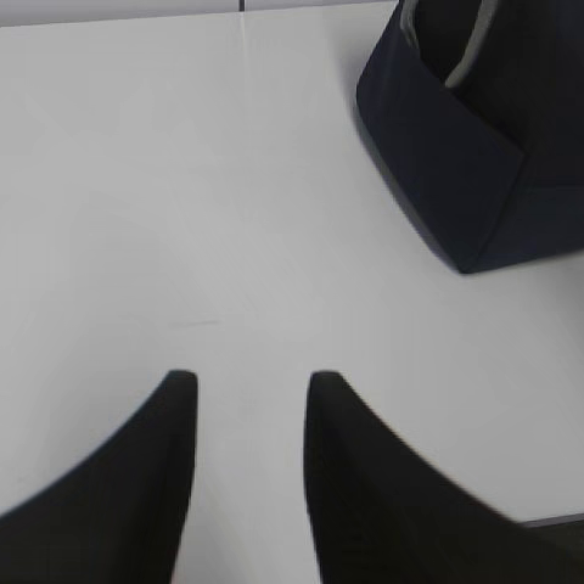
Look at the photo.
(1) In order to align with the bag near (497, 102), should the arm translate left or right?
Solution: right
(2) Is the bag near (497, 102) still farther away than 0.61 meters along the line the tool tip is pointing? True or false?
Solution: false
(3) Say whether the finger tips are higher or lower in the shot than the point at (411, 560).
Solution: higher
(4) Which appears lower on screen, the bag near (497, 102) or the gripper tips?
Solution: the gripper tips
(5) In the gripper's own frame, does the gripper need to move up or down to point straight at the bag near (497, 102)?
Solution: up
